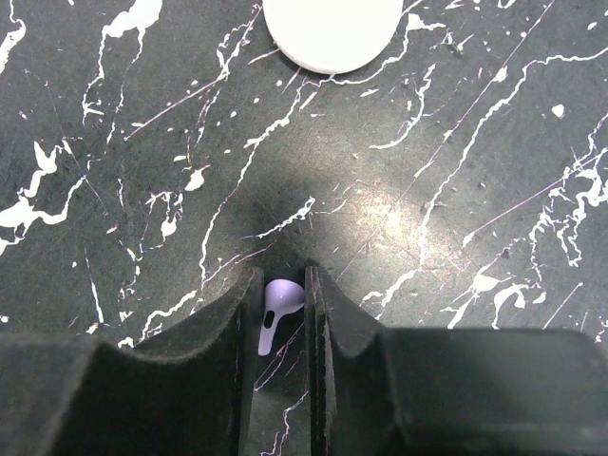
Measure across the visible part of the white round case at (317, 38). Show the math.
Physical span ~ 4.3 cm
Endpoints: (273, 38), (391, 38)
Apparent span = 391 - 273 = 118 px
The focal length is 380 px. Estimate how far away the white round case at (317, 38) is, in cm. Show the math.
Distance from the camera = focal length * physical span / apparent span = 380 * 4.3 / 118 = 13.8 cm
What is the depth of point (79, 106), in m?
0.149
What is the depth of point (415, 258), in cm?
15.2
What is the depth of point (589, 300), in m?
0.152
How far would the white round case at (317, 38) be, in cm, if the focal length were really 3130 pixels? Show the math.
Distance from the camera = focal length * physical span / apparent span = 3130 * 4.3 / 118 = 114.1 cm
